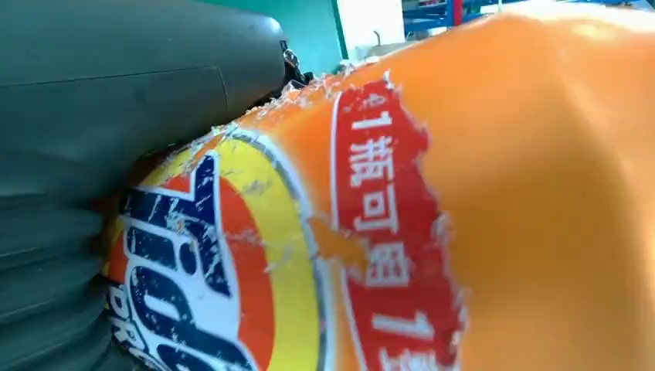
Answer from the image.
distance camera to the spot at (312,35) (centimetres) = 49.9
